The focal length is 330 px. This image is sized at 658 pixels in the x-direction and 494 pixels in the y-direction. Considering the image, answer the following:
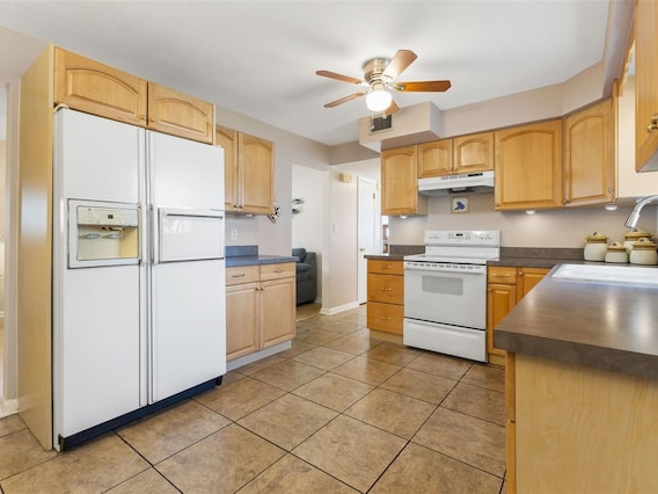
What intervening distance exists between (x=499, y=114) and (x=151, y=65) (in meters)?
3.01

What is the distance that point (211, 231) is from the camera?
2.42 m

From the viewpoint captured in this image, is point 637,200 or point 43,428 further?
point 637,200

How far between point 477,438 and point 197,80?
3.29 metres

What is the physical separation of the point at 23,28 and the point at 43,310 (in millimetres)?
1749

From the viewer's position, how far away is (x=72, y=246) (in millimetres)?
1778

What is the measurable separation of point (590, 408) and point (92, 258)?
87.5 inches

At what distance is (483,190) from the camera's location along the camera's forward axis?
135 inches

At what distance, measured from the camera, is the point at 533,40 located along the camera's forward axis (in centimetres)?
218

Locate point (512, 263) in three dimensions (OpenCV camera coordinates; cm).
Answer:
(157, 14, 280)

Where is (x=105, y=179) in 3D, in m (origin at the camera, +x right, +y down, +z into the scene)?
(-1.23, -0.38, 1.89)

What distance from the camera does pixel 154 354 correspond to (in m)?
2.11

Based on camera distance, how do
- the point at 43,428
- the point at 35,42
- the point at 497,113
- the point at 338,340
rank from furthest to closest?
the point at 338,340 > the point at 497,113 > the point at 35,42 > the point at 43,428

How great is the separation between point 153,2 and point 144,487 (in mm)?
2486

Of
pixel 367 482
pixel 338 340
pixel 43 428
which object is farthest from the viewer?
pixel 338 340

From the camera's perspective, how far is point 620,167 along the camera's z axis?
233 centimetres

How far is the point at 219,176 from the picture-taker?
2473 millimetres

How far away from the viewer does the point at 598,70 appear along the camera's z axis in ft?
7.95

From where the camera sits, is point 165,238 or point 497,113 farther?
point 497,113

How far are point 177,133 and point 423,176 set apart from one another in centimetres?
243

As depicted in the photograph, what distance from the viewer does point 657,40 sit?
1.02 meters

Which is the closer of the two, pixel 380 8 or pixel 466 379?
pixel 380 8

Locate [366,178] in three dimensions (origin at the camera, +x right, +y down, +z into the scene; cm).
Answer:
(65, -118, 569)
